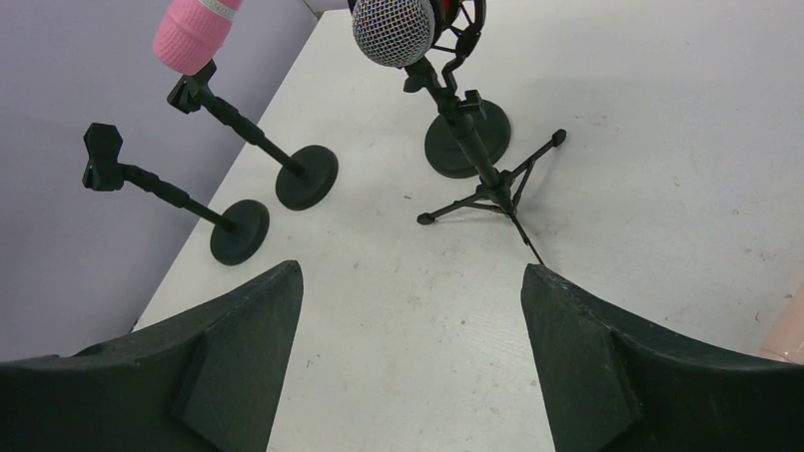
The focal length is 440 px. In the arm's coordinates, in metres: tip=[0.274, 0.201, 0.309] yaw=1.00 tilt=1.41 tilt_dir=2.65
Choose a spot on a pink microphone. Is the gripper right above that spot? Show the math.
Pink microphone: pixel (195, 25)
Going straight down, the gripper lands at: (566, 389)
Offset right in the image ≈ -0.188 m
Offset up in the image ≈ 0.238 m
Image right, in the arm's axes = (cos(yaw), sin(yaw)) = (cos(1.00), sin(1.00)) = (0.540, 0.841)
Image up, in the arm's axes = (-sin(yaw), cos(yaw)) = (-0.841, 0.540)
Move = offset right × image right + offset up × image up = -0.188 × (0.540, 0.841) + 0.238 × (-0.841, 0.540) = (-0.302, -0.030) m
New position = tip + move = (0.274, 0.201) + (-0.302, -0.030) = (-0.028, 0.171) m
Length of the move = √((-0.302)² + (-0.030)²) = 0.303 m
Lined up (within 0.02 m)? 0.303 ≥ 0.02, so no
